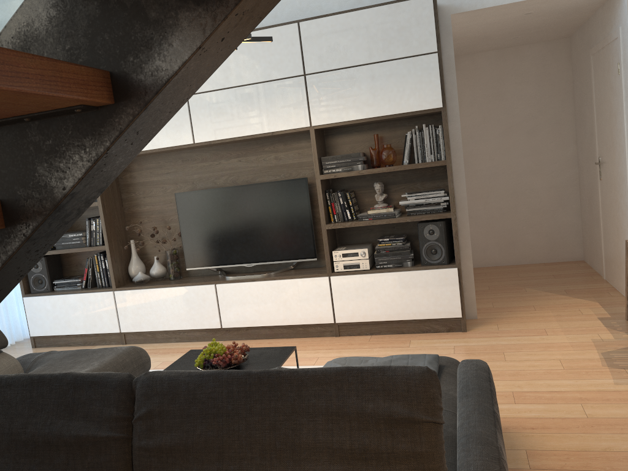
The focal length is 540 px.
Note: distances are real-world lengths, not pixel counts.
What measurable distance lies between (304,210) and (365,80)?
1.15m

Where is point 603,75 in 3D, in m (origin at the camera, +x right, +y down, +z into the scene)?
(2.44, -1.35, 4.58)

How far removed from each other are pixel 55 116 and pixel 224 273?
3.99 m

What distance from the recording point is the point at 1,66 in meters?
0.64

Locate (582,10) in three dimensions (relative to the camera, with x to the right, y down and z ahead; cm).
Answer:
(226, -189, 457)

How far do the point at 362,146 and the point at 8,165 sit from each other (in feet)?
12.1

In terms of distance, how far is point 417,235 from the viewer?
4.44m

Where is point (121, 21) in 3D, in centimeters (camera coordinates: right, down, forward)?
(-29, -33, 83)

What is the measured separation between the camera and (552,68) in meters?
5.82

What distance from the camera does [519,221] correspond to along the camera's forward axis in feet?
20.1

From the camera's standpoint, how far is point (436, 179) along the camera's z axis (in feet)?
14.2

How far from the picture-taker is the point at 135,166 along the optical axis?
500 cm

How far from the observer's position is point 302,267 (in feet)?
15.5

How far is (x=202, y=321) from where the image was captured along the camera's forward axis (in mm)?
4692

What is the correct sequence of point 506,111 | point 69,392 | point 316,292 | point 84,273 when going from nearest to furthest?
point 69,392, point 316,292, point 84,273, point 506,111

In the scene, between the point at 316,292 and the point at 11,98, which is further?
the point at 316,292

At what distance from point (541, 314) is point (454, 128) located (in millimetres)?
1639

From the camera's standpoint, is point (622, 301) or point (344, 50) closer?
point (344, 50)

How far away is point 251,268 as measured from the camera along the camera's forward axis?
15.9 feet

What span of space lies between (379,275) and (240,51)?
80.8 inches

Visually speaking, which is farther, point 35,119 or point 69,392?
point 69,392

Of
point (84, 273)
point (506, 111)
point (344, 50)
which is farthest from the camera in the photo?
point (506, 111)

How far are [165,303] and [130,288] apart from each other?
1.22ft
